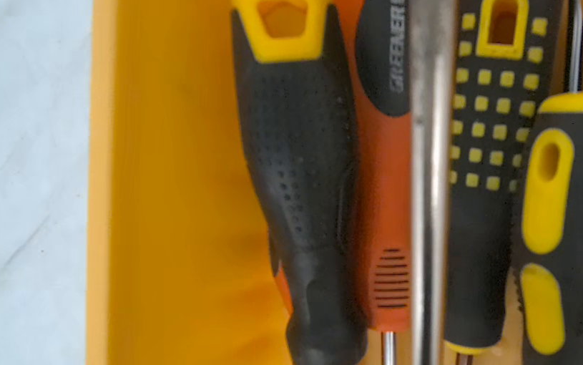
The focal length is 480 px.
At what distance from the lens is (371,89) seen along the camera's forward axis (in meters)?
0.115

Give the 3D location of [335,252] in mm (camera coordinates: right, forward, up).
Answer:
(11, 111, -15)

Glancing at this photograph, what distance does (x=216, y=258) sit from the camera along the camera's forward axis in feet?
0.431

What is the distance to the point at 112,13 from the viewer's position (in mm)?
105

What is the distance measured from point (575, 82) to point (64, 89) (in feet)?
0.571

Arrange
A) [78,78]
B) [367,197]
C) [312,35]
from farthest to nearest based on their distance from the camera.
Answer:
[78,78], [367,197], [312,35]

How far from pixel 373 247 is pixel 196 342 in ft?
0.163

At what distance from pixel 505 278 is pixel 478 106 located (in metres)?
0.041

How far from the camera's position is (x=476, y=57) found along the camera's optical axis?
105mm

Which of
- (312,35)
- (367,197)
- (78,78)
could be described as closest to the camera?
(312,35)

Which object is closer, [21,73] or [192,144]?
[192,144]

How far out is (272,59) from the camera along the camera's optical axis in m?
0.099

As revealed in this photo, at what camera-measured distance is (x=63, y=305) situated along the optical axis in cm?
20.6

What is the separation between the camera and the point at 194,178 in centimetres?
12.3

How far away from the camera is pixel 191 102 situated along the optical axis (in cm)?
12.0

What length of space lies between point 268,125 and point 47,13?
5.34 inches

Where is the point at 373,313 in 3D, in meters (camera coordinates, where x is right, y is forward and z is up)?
(0.021, 0.123, -0.032)

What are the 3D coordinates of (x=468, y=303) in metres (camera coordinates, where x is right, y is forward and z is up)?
(0.044, 0.113, -0.028)

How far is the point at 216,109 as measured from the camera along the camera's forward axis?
0.414 ft

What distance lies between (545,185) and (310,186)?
1.90 inches

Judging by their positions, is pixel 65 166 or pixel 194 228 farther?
pixel 65 166

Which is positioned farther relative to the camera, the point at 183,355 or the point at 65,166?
the point at 65,166
